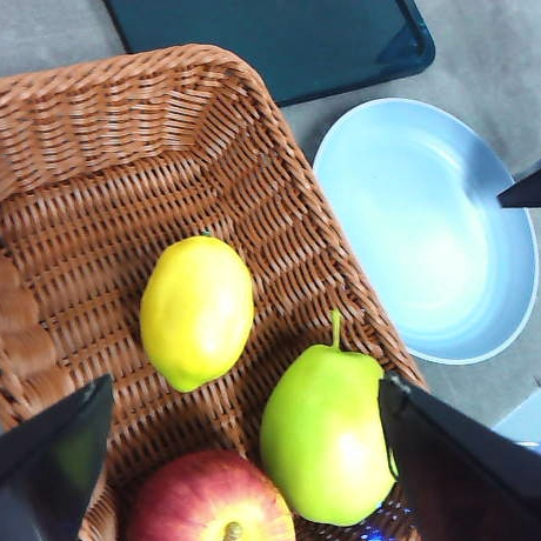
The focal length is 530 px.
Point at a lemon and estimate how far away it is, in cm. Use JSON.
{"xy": [195, 308], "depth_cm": 25.2}
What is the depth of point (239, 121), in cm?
32.0
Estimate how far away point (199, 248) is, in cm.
26.5
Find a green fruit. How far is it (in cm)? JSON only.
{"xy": [324, 429], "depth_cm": 24.7}
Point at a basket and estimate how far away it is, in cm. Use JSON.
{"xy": [4, 222], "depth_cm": 28.8}
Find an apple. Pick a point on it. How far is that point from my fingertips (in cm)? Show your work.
Where the fingertips would meet: pixel (247, 390), depth: about 13.3 cm
Apple: pixel (211, 515), depth: about 22.4 cm
Forward = object depth - fingertip depth = 22.4 - 13.3 = 9.1 cm
Right of the fingertips: about -1.5 cm
Down from the fingertips: about 7.0 cm
Distance = sqrt(forward^2 + right^2 + down^2) = sqrt(9.1^2 + (-1.5)^2 + 7.0^2) = 11.6 cm
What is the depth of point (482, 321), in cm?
40.5
